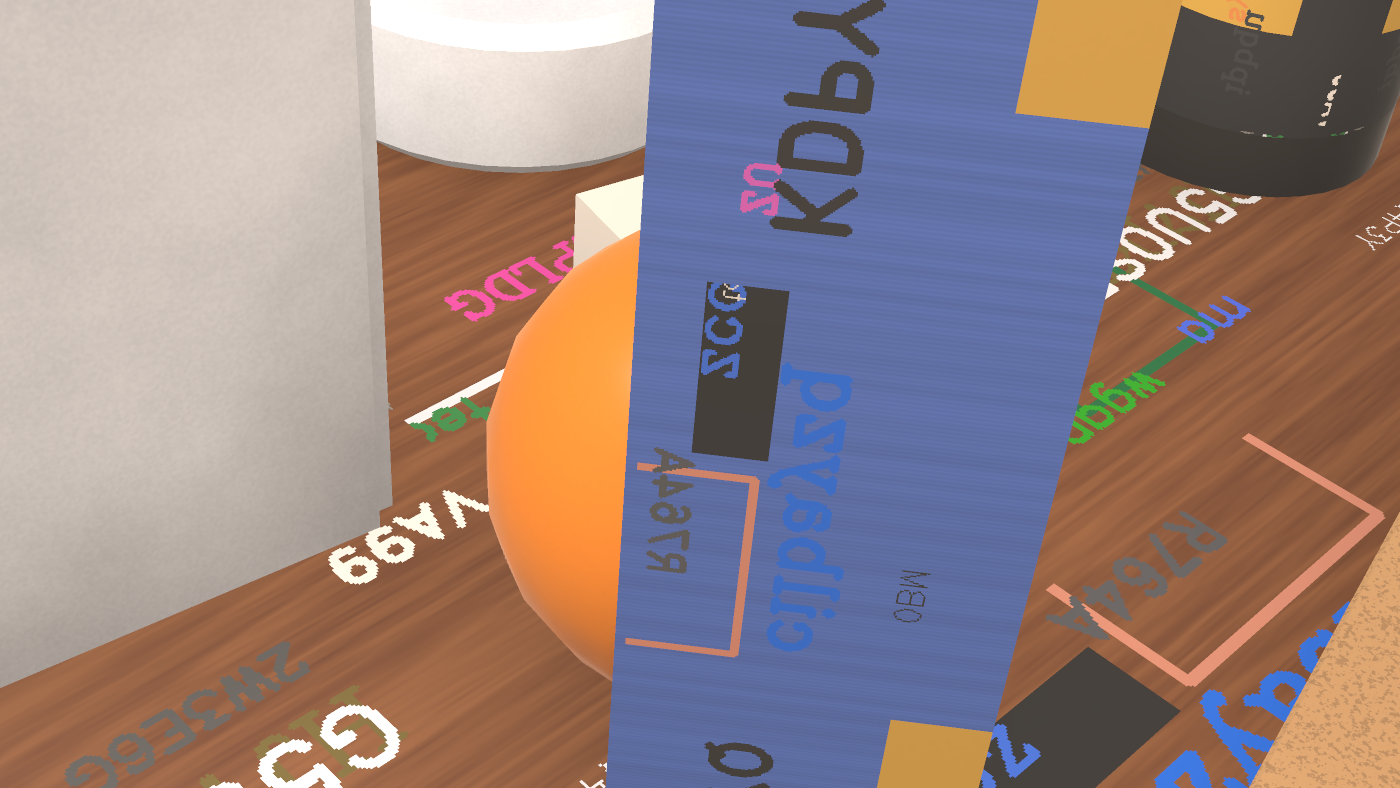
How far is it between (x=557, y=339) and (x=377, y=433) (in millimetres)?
58

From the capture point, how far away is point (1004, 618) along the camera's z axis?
0.177m

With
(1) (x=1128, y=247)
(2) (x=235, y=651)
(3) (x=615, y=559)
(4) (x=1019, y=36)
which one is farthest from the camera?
(1) (x=1128, y=247)

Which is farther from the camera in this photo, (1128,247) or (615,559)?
(1128,247)

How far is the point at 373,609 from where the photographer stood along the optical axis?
0.296m

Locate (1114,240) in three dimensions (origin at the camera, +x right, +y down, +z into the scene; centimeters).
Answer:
(3.3, -1.2, 14.9)

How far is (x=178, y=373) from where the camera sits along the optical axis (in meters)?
0.266

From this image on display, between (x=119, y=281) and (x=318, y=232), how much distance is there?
0.097ft

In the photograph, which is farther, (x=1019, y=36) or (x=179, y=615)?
(x=179, y=615)

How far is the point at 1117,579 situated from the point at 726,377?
169 millimetres

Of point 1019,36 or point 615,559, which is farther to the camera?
point 615,559

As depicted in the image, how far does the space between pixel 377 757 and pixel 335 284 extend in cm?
6.9

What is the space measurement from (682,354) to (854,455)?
0.72 inches

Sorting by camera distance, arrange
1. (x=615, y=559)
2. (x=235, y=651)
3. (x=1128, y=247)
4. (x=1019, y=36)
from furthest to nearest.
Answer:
(x=1128, y=247) > (x=235, y=651) > (x=615, y=559) > (x=1019, y=36)

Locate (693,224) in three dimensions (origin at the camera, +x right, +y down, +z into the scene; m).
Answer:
(-0.001, -0.014, 0.152)

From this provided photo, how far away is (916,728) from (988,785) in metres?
0.096

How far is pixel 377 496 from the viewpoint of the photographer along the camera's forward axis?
306 mm

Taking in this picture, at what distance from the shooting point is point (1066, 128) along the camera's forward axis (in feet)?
0.470

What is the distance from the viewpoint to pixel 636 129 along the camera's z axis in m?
0.396

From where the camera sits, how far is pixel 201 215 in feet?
0.833

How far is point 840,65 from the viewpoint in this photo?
0.465ft

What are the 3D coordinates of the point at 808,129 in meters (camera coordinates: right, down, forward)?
(0.008, -0.020, 0.146)

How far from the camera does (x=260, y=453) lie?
28.5 centimetres
